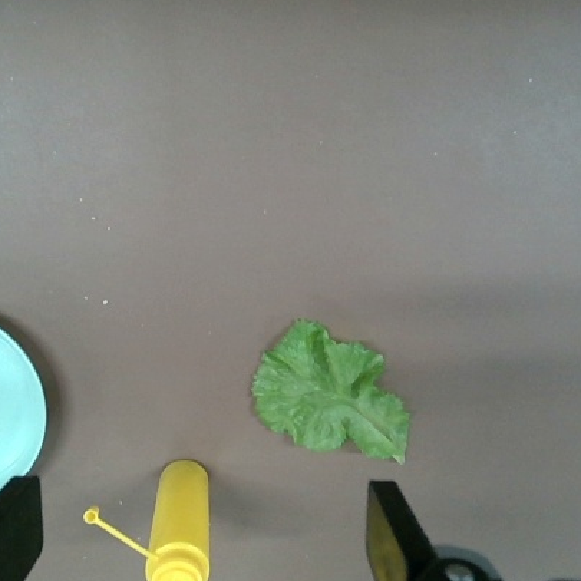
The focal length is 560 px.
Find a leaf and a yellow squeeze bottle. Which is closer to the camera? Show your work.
Leaf: at (317, 395), depth ≈ 52.3 cm
Yellow squeeze bottle: at (177, 554), depth ≈ 40.5 cm
Compare the depths: 40.5 < 52.3
Closer: yellow squeeze bottle
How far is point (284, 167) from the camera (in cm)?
49.8
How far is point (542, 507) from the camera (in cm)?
55.5
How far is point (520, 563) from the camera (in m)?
0.565
